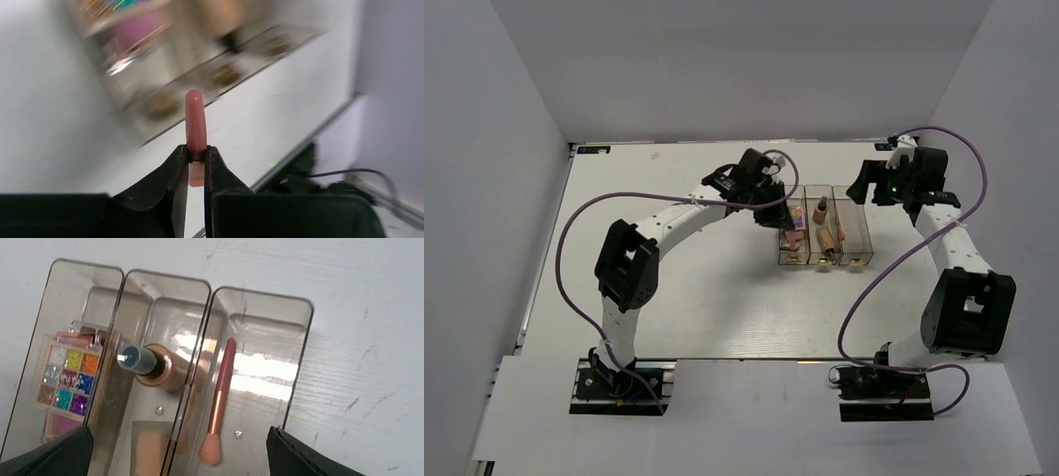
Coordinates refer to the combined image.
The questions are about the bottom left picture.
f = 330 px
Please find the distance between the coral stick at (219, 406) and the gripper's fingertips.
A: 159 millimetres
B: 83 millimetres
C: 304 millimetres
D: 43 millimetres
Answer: A
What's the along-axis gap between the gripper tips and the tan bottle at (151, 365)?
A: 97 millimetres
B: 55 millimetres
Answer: A
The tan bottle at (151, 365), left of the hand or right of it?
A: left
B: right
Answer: A
